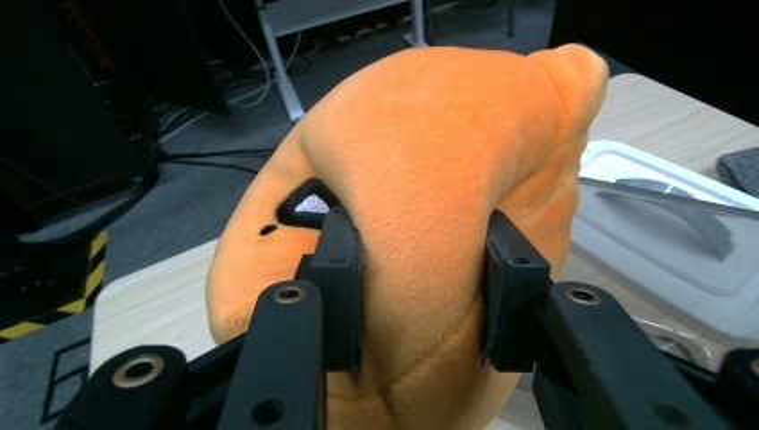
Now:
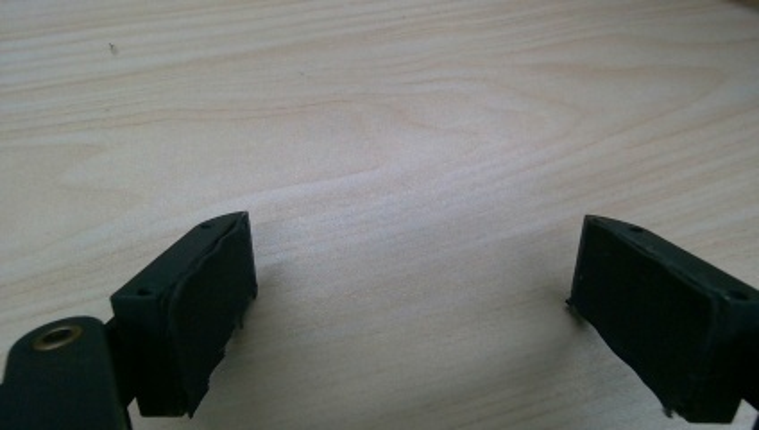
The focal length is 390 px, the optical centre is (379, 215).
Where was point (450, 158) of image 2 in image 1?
out of view
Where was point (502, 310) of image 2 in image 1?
out of view
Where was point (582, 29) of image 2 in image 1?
out of view
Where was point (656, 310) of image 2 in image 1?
on the gripper
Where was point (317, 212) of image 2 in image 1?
out of view
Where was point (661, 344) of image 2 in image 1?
on the gripper
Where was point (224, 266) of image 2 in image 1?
on the gripper
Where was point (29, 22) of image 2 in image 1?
out of view
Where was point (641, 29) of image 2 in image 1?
out of view
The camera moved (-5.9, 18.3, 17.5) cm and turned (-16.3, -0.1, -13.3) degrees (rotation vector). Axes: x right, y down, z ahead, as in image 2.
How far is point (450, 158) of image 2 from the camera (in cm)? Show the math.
Same point in image 1: out of view, so can't triangulate
Estimated depth ≈ 12.2 cm
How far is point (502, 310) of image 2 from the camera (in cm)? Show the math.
Same point in image 1: out of view, so can't triangulate
Estimated depth ≈ 10.1 cm
